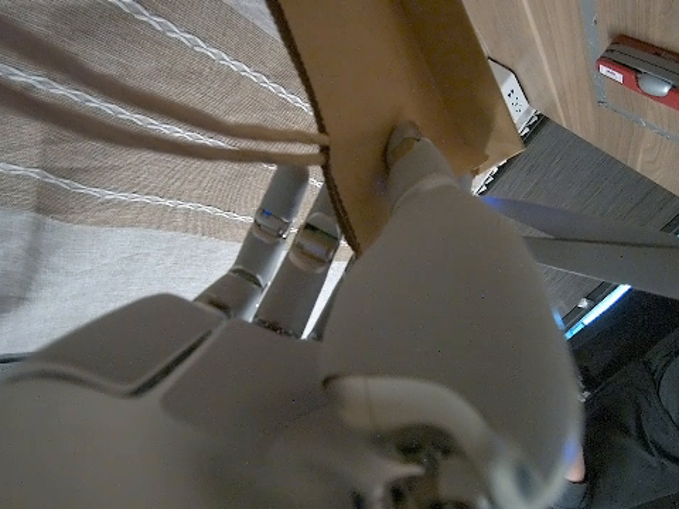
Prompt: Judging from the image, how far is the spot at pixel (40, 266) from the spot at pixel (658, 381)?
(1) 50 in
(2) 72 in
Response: 2

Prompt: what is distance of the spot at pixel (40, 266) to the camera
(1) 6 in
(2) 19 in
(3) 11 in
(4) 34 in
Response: 2

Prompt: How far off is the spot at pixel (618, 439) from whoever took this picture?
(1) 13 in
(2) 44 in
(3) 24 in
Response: 2

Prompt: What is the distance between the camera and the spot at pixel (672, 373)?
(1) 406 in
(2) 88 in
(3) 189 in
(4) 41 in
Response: 4

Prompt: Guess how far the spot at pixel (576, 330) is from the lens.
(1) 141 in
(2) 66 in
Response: 2

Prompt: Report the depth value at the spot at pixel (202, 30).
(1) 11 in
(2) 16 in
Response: 2

